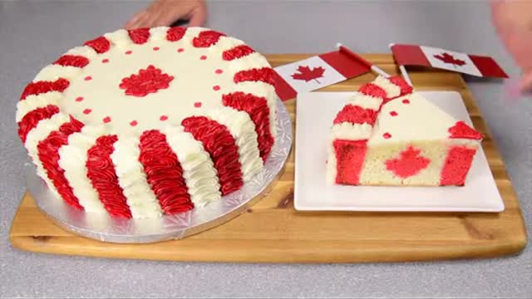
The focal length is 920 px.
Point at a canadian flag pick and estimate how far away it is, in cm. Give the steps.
Position in the image: (446, 60)
Edges: (391, 51), (504, 71)
Span in the image = sqrt((504 - 391)**2 + (71 - 51)**2) = 115 px
True span ~ 12.4 cm
Depth = focal length * true span / span in the image = 920 * 12.4 / 115 = 99.2 cm
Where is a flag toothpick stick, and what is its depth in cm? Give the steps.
Position in the image: (362, 60)
Edges: (336, 44), (389, 76)
Span in the image = sqrt((389 - 336)**2 + (76 - 44)**2) = 62 px
True span ~ 6.9 cm
Depth = focal length * true span / span in the image = 920 * 6.9 / 62 = 102.4 cm
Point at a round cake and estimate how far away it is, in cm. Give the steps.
Position in the image: (149, 121)
Edges: (22, 139), (273, 104)
Span in the image = sqrt((273 - 22)**2 + (139 - 104)**2) = 253 px
True span ~ 22.1 cm
Depth = focal length * true span / span in the image = 920 * 22.1 / 253 = 80.4 cm
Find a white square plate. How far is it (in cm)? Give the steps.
Position in the image: (379, 196)
Edges: (296, 149), (499, 194)
Span in the image = sqrt((499 - 296)**2 + (194 - 149)**2) = 208 px
True span ~ 18.5 cm
Depth = focal length * true span / span in the image = 920 * 18.5 / 208 = 81.8 cm
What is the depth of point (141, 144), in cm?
76.0
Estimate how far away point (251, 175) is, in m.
0.830
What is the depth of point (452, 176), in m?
0.818
